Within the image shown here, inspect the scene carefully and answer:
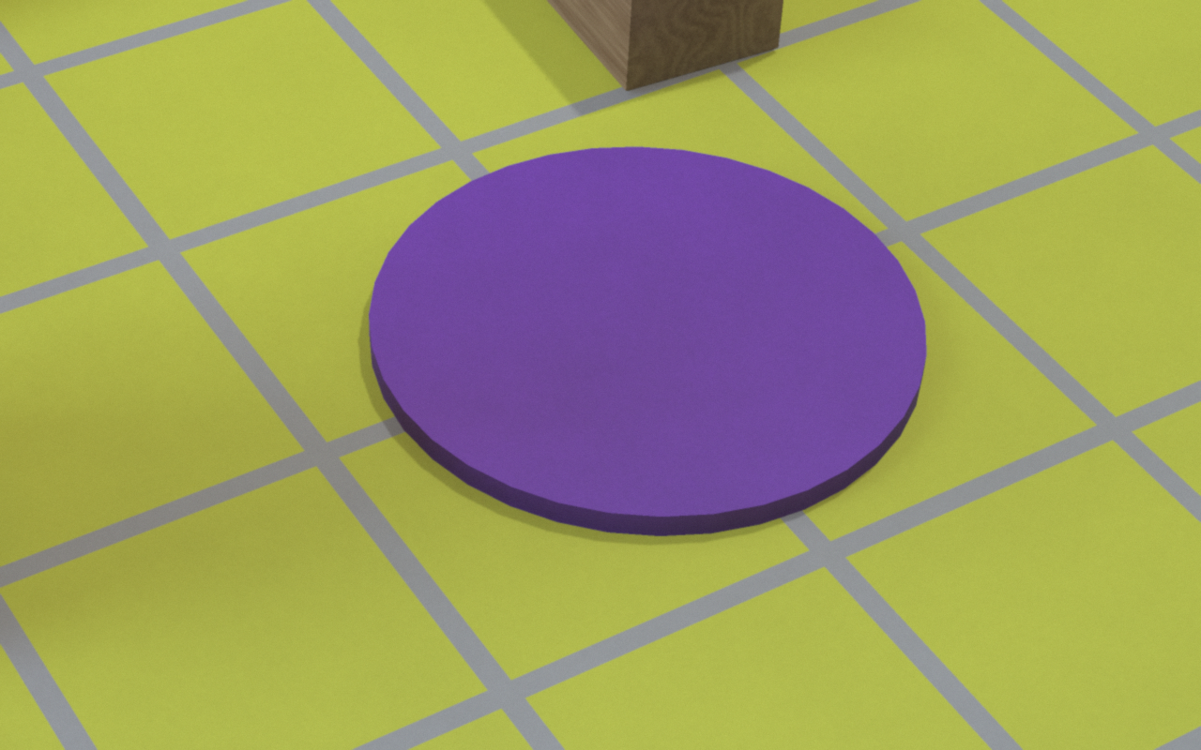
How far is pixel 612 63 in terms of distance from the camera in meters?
0.473

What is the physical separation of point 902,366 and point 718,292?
1.24 inches

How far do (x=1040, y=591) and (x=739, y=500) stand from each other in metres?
0.044

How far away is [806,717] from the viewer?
0.371m

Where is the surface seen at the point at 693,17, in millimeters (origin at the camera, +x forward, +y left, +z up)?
(468, -16, 61)

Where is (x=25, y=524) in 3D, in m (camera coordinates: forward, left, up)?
(0.391, 0.081, -0.021)

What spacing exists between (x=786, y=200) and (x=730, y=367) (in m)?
0.042

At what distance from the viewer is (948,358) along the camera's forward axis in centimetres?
42.6

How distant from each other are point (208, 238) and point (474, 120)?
53 millimetres

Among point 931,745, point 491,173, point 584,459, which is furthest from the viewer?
point 491,173

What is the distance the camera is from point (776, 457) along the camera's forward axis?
0.402m

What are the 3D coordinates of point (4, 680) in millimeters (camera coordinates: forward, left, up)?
(370, 80, -41)

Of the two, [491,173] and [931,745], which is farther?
[491,173]

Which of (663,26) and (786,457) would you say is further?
(663,26)

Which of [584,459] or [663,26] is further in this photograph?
[663,26]

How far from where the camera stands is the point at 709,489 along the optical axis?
1.301 feet

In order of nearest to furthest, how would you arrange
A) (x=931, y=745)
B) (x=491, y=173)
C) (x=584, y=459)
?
(x=931, y=745)
(x=584, y=459)
(x=491, y=173)

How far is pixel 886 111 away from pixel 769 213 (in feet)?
0.133

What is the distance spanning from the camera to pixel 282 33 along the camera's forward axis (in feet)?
1.577

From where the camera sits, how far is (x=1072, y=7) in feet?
1.633

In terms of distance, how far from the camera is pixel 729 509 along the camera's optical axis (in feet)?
1.292

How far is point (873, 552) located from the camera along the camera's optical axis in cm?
39.5

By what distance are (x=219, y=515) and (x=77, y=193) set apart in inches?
3.05
